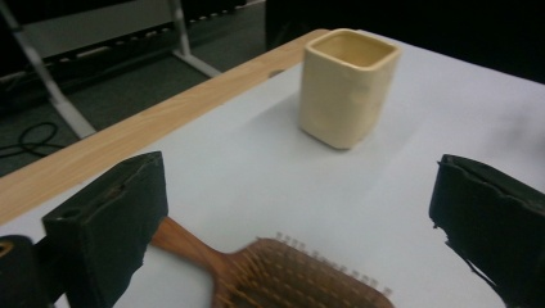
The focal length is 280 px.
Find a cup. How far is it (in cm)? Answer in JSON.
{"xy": [364, 54], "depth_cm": 32.0}
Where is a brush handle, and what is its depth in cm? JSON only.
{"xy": [175, 240], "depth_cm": 23.6}
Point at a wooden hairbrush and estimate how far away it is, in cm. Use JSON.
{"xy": [268, 275], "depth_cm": 20.7}
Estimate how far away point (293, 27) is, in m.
1.18
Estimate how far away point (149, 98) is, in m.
1.50
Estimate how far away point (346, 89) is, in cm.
27.8
